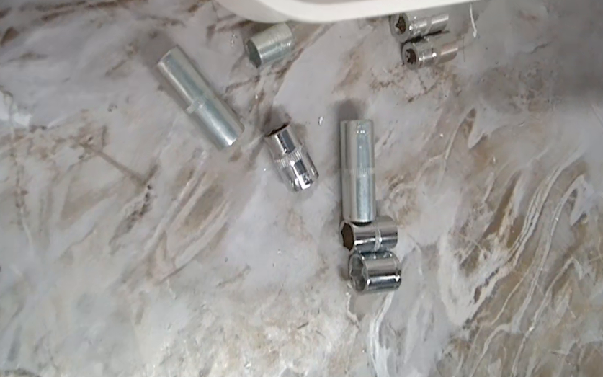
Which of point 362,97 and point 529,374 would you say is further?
point 529,374

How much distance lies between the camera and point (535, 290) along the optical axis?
31.8 cm

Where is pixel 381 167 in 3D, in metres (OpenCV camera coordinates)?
(0.041, -0.011, 0.264)

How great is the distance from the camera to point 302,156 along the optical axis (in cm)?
22.9

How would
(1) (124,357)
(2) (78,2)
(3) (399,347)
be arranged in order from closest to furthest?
1. (2) (78,2)
2. (1) (124,357)
3. (3) (399,347)

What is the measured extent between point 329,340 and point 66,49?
185mm

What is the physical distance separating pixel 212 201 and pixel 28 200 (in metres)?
0.079

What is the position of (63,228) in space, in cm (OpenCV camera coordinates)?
(-10.3, 1.6, 20.4)

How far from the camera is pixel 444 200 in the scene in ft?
0.930

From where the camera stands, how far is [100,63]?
20.2 cm

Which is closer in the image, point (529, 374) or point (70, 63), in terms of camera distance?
point (70, 63)

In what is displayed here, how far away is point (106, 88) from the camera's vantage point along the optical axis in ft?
0.669

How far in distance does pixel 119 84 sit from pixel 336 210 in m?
0.122

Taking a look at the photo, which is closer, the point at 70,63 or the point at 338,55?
the point at 70,63

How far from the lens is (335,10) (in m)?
0.171

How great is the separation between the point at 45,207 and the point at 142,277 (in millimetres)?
51

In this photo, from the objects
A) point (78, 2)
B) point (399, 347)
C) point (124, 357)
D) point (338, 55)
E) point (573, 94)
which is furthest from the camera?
point (573, 94)

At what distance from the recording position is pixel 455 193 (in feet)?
0.939

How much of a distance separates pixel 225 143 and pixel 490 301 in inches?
7.36

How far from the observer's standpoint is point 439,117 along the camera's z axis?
0.907ft

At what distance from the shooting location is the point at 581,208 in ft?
1.072

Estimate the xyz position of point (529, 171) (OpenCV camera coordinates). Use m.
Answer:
(0.135, -0.011, 0.306)

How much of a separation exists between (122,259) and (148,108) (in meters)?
0.064
